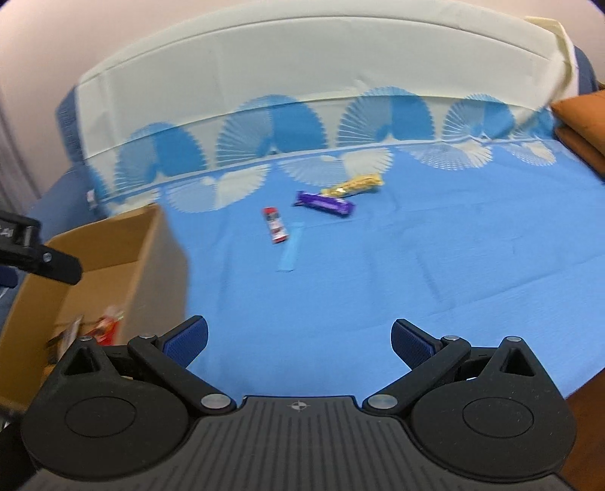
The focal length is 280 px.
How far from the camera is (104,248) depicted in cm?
42.5

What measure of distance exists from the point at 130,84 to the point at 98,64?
15.4cm

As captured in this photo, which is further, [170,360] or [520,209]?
[520,209]

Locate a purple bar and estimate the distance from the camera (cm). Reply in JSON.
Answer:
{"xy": [325, 203], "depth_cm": 50.3}

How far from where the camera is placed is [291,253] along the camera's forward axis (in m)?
0.452

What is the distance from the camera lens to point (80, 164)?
56.8cm

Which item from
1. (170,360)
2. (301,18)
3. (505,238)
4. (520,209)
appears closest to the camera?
(170,360)

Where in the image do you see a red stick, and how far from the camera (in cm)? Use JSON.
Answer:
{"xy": [275, 224], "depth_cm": 49.9}

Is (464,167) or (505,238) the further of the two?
(464,167)

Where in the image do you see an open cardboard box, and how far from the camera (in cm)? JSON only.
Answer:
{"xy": [147, 241], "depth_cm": 33.1}

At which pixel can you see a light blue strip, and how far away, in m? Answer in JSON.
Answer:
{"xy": [290, 250], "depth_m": 0.458}

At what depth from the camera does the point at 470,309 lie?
0.324 m

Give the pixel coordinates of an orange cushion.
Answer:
(582, 116)

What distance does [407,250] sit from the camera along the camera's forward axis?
1.370ft

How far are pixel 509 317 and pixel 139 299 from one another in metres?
0.463

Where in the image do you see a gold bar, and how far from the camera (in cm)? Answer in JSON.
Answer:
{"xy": [354, 185], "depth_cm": 51.9}

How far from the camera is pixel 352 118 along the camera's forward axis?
622 mm

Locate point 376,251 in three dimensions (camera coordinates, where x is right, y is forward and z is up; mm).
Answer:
(118, 427, 1)

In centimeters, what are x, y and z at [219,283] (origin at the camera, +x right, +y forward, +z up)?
(-12.7, 43.1, -4.9)

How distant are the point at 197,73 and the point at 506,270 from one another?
73.1cm

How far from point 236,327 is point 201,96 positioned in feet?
1.711

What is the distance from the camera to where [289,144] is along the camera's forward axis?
2.126ft

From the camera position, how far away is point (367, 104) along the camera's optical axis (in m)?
0.603
